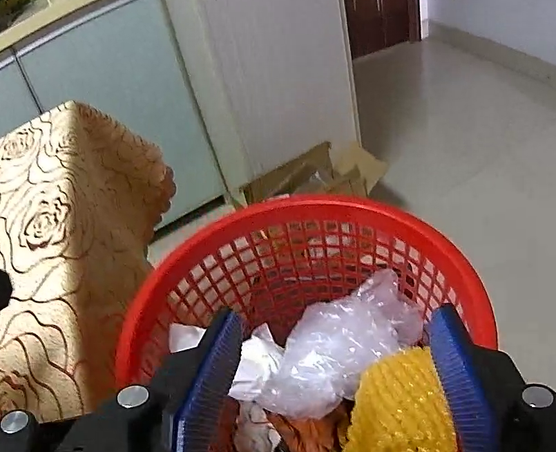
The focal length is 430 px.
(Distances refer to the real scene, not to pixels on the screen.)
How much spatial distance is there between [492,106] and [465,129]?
0.678 ft

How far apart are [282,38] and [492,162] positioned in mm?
822

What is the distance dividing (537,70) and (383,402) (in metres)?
1.90

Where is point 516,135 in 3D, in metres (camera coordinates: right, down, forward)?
(0.831, -0.318, 1.305)

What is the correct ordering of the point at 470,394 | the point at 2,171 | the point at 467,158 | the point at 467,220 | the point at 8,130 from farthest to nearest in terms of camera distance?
the point at 467,158 → the point at 467,220 → the point at 8,130 → the point at 2,171 → the point at 470,394

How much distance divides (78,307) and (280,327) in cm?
16.4

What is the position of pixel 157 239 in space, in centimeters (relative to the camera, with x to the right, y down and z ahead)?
(-38.2, 4.4, 131.3)

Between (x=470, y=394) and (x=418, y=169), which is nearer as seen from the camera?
(x=470, y=394)

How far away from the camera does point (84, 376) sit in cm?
21.7

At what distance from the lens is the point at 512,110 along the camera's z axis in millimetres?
1419

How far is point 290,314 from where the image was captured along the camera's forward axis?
0.34 m

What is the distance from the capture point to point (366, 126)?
153.0 centimetres

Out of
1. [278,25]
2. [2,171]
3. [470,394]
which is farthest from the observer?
[278,25]

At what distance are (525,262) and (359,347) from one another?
3.026 ft

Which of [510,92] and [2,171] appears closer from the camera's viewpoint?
[2,171]

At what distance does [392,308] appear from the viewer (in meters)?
0.25

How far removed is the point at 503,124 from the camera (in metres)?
1.37

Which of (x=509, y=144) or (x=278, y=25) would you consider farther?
(x=509, y=144)

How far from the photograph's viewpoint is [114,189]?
564 mm

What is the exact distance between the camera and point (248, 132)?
932 millimetres

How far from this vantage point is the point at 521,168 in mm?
1191

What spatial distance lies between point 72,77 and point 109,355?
87.4 cm

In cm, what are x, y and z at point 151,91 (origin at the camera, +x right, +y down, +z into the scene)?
(-33.4, -34.0, 103.0)
